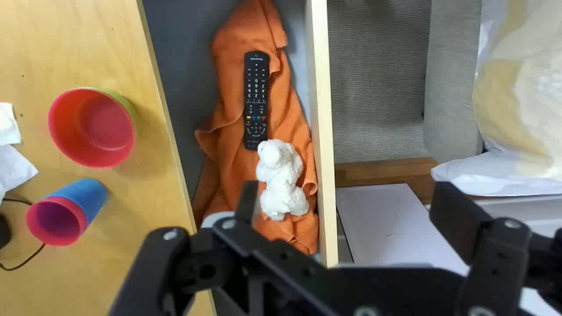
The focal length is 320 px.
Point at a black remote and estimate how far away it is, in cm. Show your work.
Position in the image: (256, 58)
Edges: (255, 150), (256, 51)
Size in pixels = √((256 - 255)² + (150 - 51)²) = 99 px
Real size ≈ 21.1 cm
Distance = focal length · real size / size in pixels = 320 · 21.1 / 99 = 68.2 cm
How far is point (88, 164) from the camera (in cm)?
48.1
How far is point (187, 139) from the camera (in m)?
0.75
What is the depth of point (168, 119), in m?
0.53
